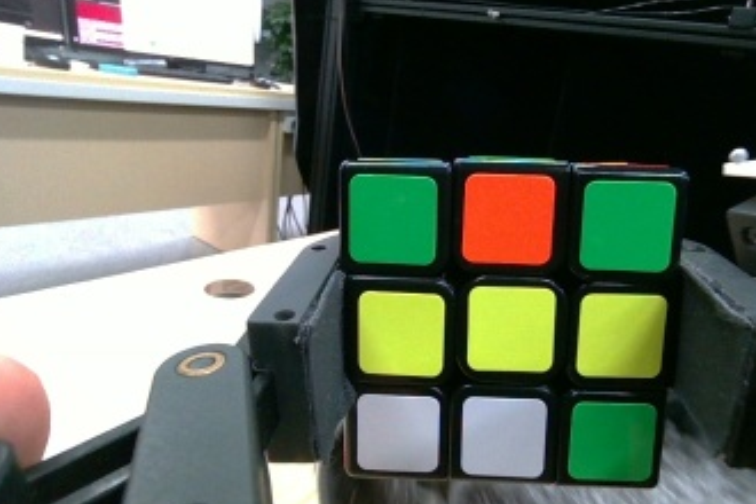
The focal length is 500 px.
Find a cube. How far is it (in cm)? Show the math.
Location: (395, 189)
Edges: (396, 159), (396, 273)
Size in pixels = 273 - 159 = 114 px
True size: about 2.1 cm
Depth = focal length * true size / size in pixels = 500 * 2.1 / 114 = 9.2 cm
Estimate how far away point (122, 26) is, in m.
1.703
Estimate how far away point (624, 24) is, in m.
1.078
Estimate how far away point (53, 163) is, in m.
1.349
